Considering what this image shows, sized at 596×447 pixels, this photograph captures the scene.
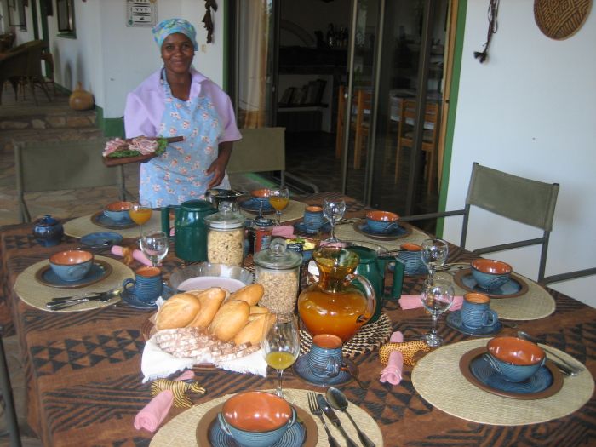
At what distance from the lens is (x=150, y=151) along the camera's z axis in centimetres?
241

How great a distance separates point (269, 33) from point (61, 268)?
4.47m

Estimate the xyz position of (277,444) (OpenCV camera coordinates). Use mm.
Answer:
(-35, 384, 1062)

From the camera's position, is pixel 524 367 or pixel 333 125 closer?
pixel 524 367

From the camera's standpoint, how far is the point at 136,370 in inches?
52.6

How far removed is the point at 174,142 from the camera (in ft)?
8.54

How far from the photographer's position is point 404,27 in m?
4.07

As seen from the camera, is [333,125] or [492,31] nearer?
[492,31]

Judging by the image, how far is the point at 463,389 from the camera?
50.9 inches

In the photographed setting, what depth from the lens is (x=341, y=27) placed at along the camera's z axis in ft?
33.2

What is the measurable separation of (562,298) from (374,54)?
113 inches

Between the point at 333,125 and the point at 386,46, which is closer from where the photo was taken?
the point at 386,46

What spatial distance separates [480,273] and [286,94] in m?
7.46

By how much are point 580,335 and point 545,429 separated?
1.59 feet

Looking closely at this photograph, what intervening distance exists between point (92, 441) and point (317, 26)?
9.71 m

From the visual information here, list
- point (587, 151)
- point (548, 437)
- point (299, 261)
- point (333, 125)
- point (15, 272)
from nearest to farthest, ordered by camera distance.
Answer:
point (548, 437), point (299, 261), point (15, 272), point (587, 151), point (333, 125)

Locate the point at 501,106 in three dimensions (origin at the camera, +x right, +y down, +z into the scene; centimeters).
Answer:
(109, -63, 327)

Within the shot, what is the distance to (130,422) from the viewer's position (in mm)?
1152

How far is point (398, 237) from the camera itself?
87.7 inches

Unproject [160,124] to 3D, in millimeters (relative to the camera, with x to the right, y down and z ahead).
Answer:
(-599, -430, 2668)

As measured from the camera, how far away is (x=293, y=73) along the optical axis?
8914 millimetres

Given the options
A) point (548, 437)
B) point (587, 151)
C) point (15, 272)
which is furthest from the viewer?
point (587, 151)

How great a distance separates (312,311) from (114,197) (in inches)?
181
